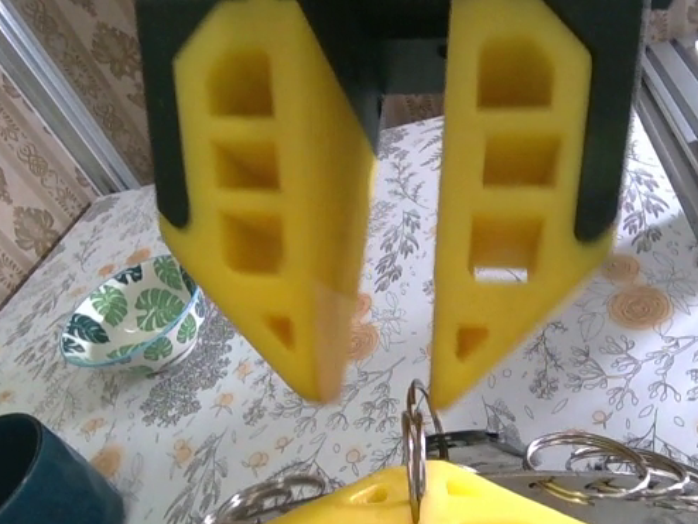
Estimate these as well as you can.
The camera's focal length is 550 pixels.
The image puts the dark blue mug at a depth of 11 inches.
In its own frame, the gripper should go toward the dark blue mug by 8 inches to the left and 6 inches down.
